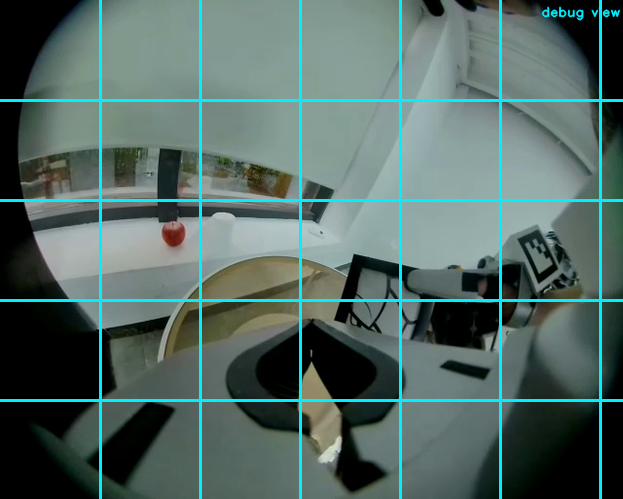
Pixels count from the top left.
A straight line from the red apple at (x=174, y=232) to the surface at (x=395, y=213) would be 5.9 feet long.
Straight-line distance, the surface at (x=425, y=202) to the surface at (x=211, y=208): 6.3 feet.
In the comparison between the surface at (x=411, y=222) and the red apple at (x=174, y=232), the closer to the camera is the red apple at (x=174, y=232).
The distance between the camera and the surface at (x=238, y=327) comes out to 1.5 feet.
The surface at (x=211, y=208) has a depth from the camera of 1.9 feet.
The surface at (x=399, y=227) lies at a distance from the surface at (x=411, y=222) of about 0.5 feet.
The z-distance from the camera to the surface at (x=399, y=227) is 5.2 feet.
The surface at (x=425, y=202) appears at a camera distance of 4.5 feet.
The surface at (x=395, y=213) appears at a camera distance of 4.9 feet.
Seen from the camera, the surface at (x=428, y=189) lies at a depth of 4.3 feet.
